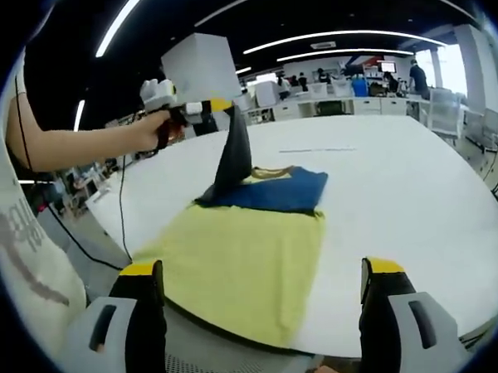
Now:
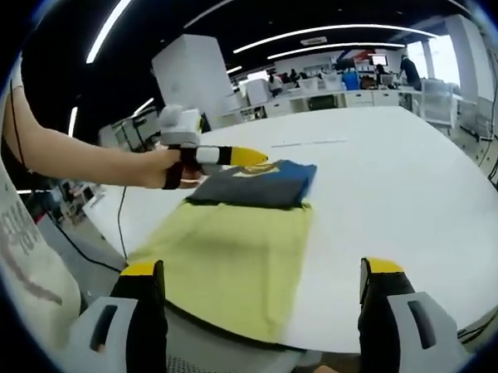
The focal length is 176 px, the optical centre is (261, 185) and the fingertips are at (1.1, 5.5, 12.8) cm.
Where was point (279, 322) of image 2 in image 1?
[292, 327]
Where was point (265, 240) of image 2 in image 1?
[277, 245]
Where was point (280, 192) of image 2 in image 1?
[291, 198]
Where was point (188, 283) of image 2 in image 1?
[196, 284]
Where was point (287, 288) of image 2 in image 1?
[300, 293]
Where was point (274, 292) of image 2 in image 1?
[287, 297]
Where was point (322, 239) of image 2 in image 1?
[334, 246]
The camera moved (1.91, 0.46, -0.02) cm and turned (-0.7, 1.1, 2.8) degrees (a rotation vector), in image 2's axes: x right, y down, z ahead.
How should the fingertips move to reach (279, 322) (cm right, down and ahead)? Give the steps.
In image 1: (292, 327)
Lens distortion: too large to triangulate
Depth ~ 15.0 cm
Right of the camera ~ 1.9 cm
Down from the camera ~ 15.2 cm
From the fingertips = (right, down, depth) - fingertips = (1.9, 15.2, 15.0) - (1.1, 5.5, 12.8) = (0.8, 9.7, 2.2) cm
Between the fingers? no
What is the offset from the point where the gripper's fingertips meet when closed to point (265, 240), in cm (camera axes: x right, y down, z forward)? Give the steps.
In image 1: (277, 245)
Lens distortion: too large to triangulate
Depth ~ 27.5 cm
Right of the camera ~ 0.6 cm
Down from the camera ~ 9.0 cm
From the fingertips = (right, down, depth) - fingertips = (0.6, 9.0, 27.5) - (1.1, 5.5, 12.8) = (-0.5, 3.5, 14.7) cm
Between the fingers? no
